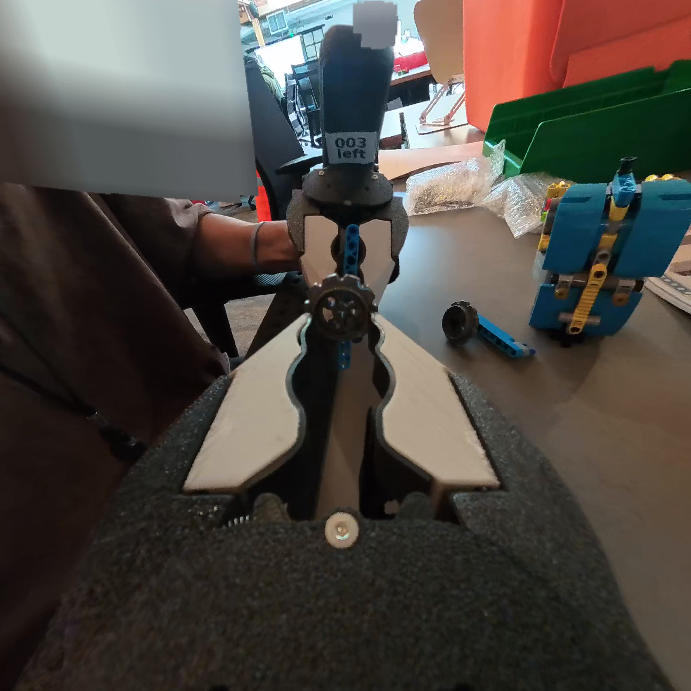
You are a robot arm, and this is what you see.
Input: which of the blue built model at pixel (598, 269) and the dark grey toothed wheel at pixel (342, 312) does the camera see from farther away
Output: The blue built model.
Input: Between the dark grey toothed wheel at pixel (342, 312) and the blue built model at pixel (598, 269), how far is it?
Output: 17.4 cm.
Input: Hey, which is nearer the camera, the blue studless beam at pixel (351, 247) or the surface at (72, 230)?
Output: The blue studless beam at pixel (351, 247).
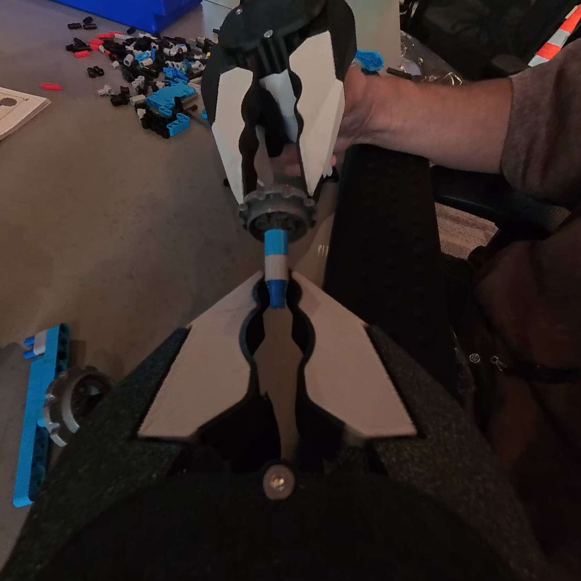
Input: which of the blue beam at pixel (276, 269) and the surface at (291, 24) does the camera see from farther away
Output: The surface at (291, 24).
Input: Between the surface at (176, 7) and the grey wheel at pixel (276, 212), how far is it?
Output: 52.1 cm.
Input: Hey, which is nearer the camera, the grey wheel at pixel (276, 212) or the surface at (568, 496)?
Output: The grey wheel at pixel (276, 212).
